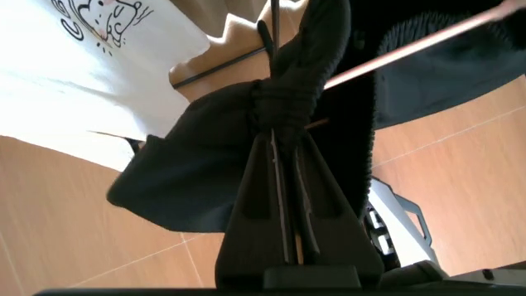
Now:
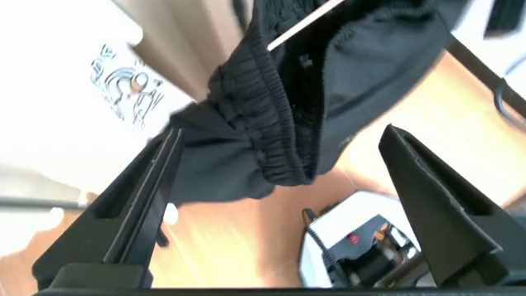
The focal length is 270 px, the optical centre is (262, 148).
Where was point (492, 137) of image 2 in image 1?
[509, 144]
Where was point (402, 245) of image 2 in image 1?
[375, 227]
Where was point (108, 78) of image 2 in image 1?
out of view
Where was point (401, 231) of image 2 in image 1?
[379, 215]
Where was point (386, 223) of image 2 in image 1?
[370, 206]
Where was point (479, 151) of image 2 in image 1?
[488, 155]
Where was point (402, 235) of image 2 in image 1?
[378, 218]
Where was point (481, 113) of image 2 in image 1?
[510, 115]
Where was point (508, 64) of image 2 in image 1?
out of view
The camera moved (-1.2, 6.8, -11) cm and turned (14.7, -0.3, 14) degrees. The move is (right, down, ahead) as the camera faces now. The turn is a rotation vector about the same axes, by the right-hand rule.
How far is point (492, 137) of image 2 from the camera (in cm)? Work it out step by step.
Same point in image 1: (509, 144)
Lens distortion: small
With the camera's turn undone = (509, 144) rotated by (-14.7, 0.3, -14) degrees = (512, 153)
Parallax in x = 512 - 492 = 20 px
Pixels from centre = 512 - 262 = 250 px
Depth = (focal length * move right - pixels from centre * move ahead) / parallax = (270 * (-1.2) - 250 * (-11)) / 20 = (-324 - (-2750)) / 20 = 2426 / 20 = 121.3 cm
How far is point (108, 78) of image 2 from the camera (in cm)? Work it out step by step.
Same point in image 1: out of view, so can't triangulate
Depth by eye ≈ 57.5 cm
